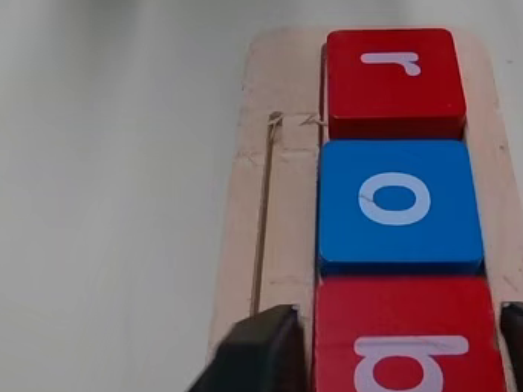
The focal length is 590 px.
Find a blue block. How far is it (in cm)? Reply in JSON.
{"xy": [398, 213], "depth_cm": 11.7}
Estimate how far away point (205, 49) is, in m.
0.158
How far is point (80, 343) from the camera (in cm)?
11.5
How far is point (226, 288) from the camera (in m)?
0.117
